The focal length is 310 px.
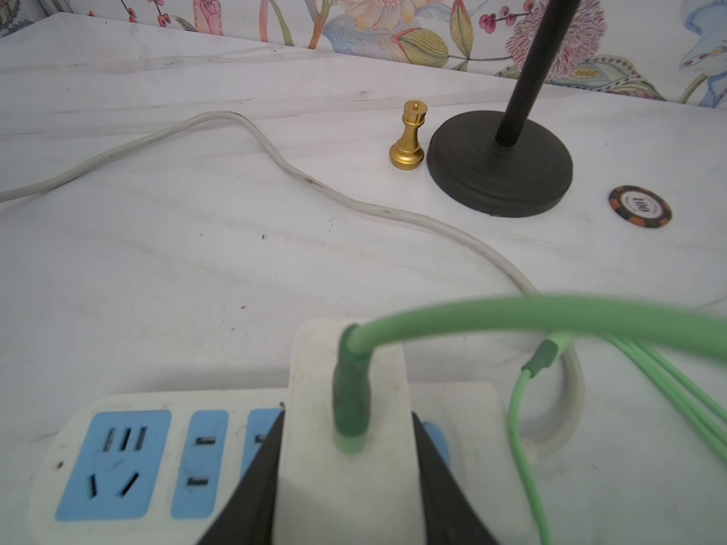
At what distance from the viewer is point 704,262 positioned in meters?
0.22

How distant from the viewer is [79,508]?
0.334ft

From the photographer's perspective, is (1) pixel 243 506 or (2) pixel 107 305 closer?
(1) pixel 243 506

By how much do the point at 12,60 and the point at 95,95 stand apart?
0.16m

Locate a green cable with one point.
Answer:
[581,315]

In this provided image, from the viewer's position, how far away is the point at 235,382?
160 mm

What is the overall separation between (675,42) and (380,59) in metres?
0.30

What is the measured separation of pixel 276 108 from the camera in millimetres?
299

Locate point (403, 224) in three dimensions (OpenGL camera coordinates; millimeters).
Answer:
(28, 34, -225)

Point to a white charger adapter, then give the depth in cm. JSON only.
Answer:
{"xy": [312, 377], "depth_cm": 8.4}

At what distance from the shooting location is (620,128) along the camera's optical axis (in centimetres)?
30.0

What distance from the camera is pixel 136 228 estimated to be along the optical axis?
211 millimetres

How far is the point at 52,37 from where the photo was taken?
37.0 cm

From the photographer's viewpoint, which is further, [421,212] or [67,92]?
[67,92]

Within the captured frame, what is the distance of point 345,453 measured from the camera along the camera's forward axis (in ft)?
0.24

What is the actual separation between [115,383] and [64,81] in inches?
14.23

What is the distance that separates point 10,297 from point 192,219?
114mm

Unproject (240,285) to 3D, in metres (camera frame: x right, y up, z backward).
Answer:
(-0.079, -0.007, -0.191)

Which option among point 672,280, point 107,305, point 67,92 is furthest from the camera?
point 67,92
